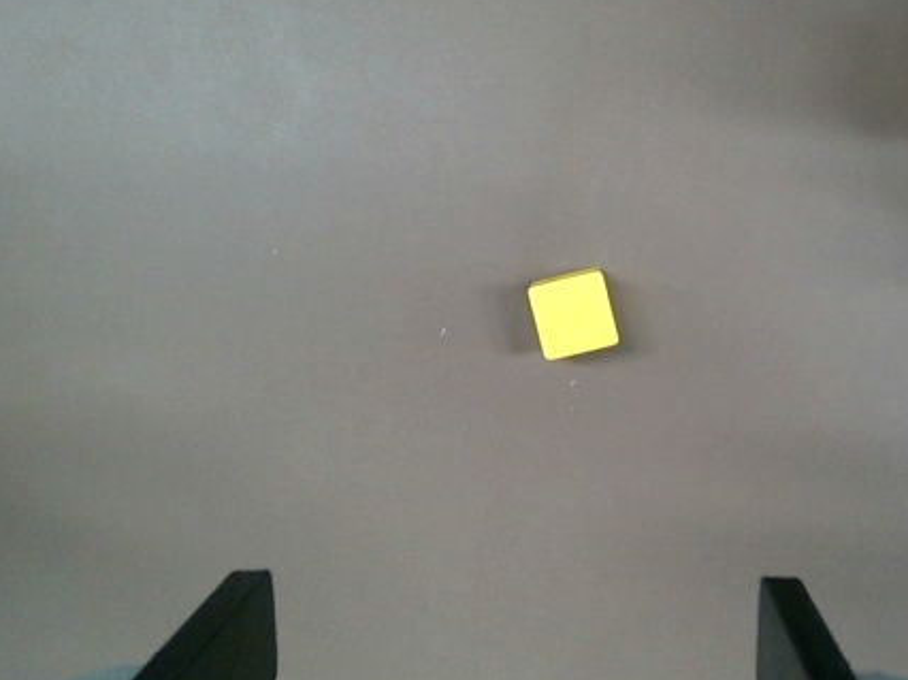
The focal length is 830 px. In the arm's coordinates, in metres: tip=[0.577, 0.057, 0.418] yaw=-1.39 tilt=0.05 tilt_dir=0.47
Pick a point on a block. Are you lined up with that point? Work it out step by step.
Block: at (574, 314)
Where the gripper would land: (565, 350)
Gap right in the picture ≈ 0.005 m
Gap up in the picture ≈ 0.024 m
Picture right, in the arm's axes = (cos(yaw), sin(yaw)) = (cos(-1.39), sin(-1.39)) = (0.180, -0.984)
Picture up, in the arm's axes = (-sin(yaw), cos(yaw)) = (0.984, 0.180)
Move = gap right × picture right + gap up × picture up = 0.005 × (0.180, -0.984) + 0.024 × (0.984, 0.180) = (0.025, -0.001) m
New position = tip + move = (0.577, 0.057) + (0.025, -0.001) = (0.602, 0.056) m
Length of the move = √(0.025² + (-0.001)²) = 0.025 m
Lined up (within 0.02 m)? 0.025 ≥ 0.02, so no
